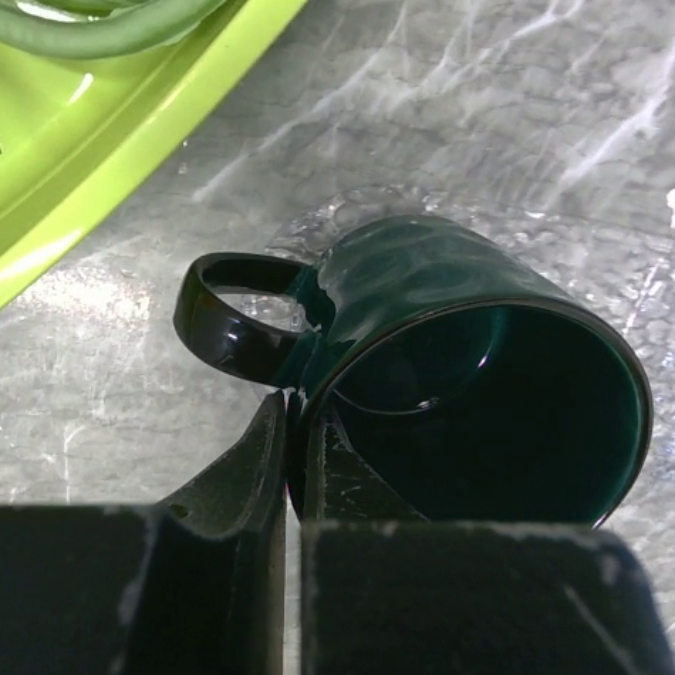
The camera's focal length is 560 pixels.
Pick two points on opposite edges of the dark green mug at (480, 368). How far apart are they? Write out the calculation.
Physical size ~ 10.3 cm
Edge pixels: (205, 361), (644, 373)
Size in pixels = sqrt((644 - 205)**2 + (373 - 361)**2) = 439 px
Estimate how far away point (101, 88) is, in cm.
17.6
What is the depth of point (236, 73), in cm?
11.3
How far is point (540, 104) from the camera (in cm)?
20.6
